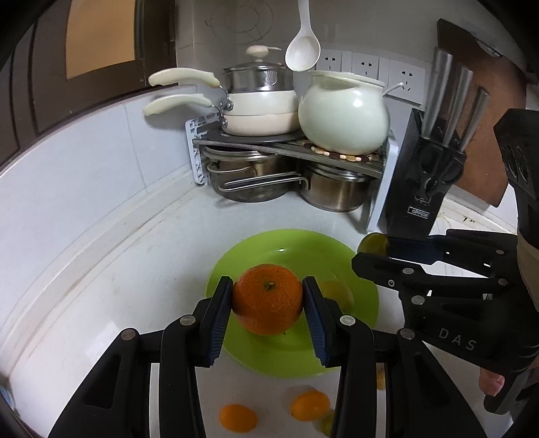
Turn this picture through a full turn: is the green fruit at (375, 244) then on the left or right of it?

right

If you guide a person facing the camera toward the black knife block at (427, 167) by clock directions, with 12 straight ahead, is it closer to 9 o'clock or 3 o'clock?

9 o'clock

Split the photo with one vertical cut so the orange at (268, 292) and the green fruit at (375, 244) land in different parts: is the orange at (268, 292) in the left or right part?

left

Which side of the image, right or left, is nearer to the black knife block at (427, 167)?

right

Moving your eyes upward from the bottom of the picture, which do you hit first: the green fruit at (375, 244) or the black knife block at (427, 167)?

the green fruit

